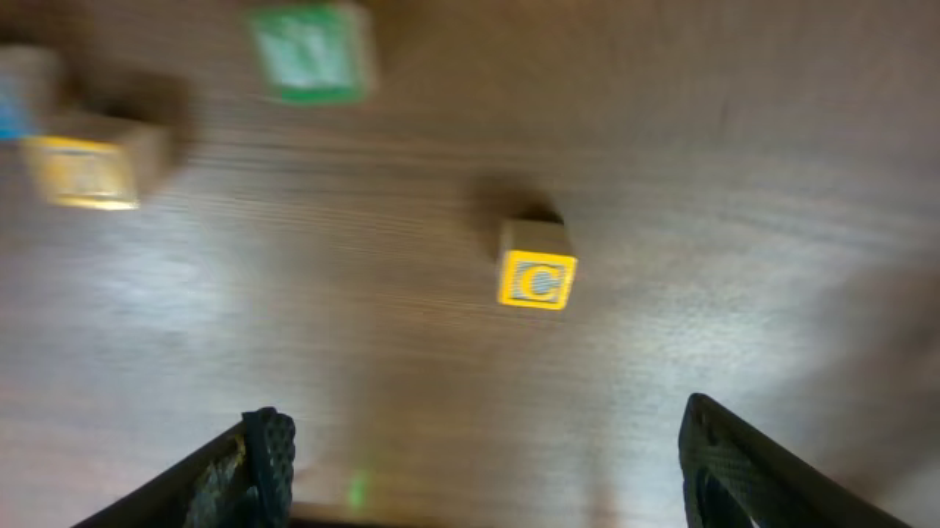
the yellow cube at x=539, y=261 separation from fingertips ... 11 cm
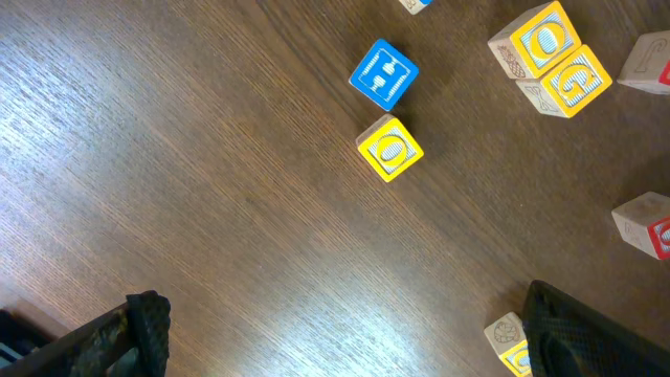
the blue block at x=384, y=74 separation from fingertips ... 14 cm
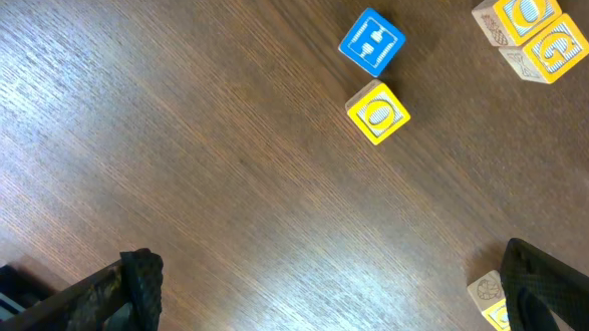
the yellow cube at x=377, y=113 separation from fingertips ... 13 cm
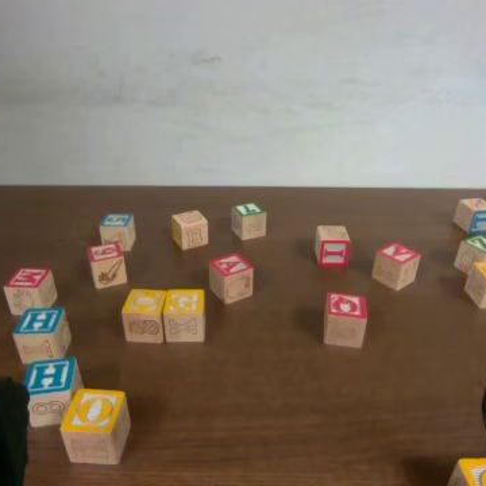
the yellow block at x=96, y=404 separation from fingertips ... 19 cm
